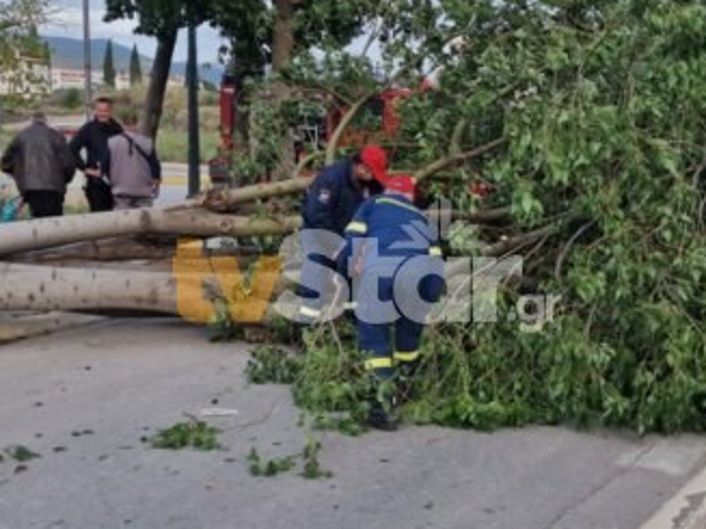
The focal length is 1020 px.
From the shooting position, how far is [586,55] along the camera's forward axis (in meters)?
6.47

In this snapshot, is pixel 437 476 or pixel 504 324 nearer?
pixel 437 476

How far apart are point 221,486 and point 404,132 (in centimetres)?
386

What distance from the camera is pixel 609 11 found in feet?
22.3

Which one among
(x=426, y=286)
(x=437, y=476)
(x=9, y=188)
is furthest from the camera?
(x=9, y=188)

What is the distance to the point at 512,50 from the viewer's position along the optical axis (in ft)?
24.2

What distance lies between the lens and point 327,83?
8498 millimetres

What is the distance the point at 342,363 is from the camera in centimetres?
633

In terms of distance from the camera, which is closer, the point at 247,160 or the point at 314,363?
the point at 314,363

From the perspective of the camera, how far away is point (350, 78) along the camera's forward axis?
27.7 ft

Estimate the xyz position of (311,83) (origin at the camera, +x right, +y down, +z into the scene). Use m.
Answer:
(-0.34, -1.52, 8.52)

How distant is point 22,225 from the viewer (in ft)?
26.3

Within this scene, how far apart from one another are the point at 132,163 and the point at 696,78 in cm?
588

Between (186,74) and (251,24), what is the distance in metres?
2.32

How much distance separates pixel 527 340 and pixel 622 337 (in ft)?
1.78

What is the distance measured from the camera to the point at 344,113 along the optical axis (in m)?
8.54

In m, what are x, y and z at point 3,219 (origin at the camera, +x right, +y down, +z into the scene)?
(-3.96, -0.51, 11.56)

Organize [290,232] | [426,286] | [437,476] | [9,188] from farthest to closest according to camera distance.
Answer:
1. [9,188]
2. [290,232]
3. [426,286]
4. [437,476]

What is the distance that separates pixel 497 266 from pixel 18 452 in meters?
3.07

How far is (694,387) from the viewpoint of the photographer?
18.1 feet

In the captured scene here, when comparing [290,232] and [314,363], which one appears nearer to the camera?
[314,363]

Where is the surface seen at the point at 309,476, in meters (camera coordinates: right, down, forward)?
(-0.21, 1.05, 5.04)

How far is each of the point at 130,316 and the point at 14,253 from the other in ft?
3.45
